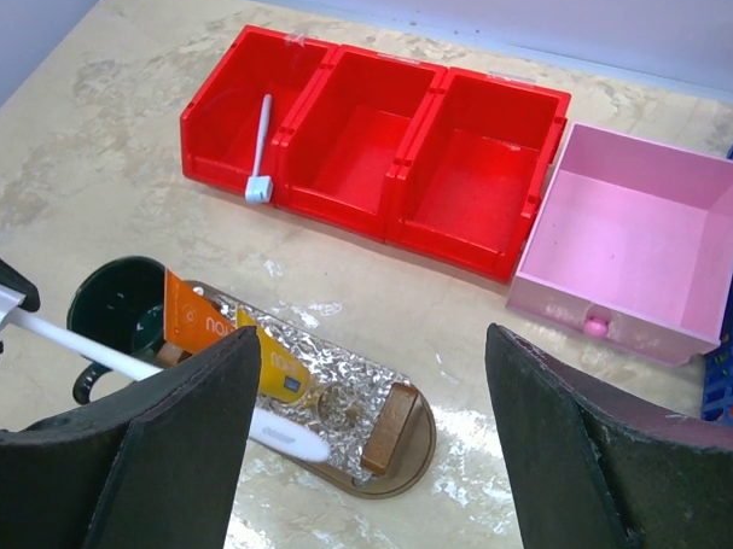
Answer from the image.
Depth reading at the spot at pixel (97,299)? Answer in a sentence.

Relative to the camera, the spot at pixel (97,299) sits at a depth of 39.2 cm.

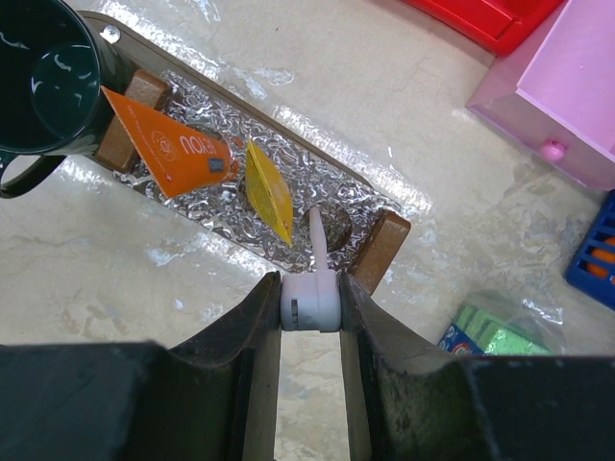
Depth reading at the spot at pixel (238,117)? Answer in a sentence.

Relative to the camera, the spot at pixel (238,117) sits at a depth of 23.4 cm.

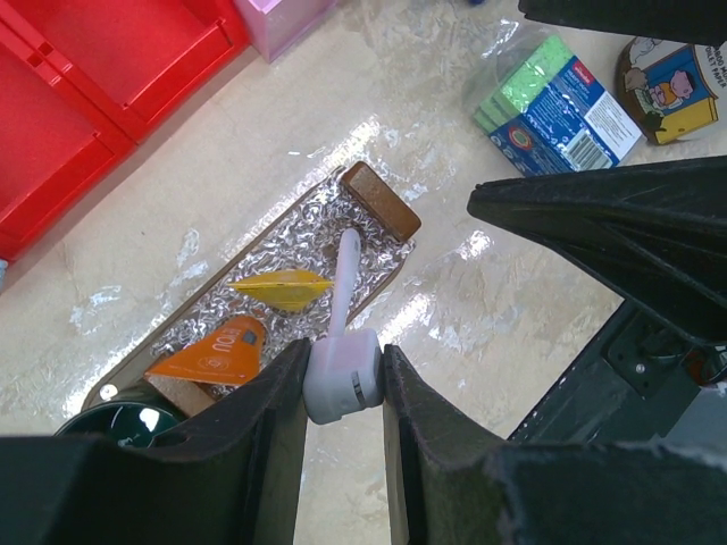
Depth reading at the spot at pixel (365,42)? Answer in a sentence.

Relative to the camera, the spot at pixel (365,42) sits at a depth of 39.2 cm.

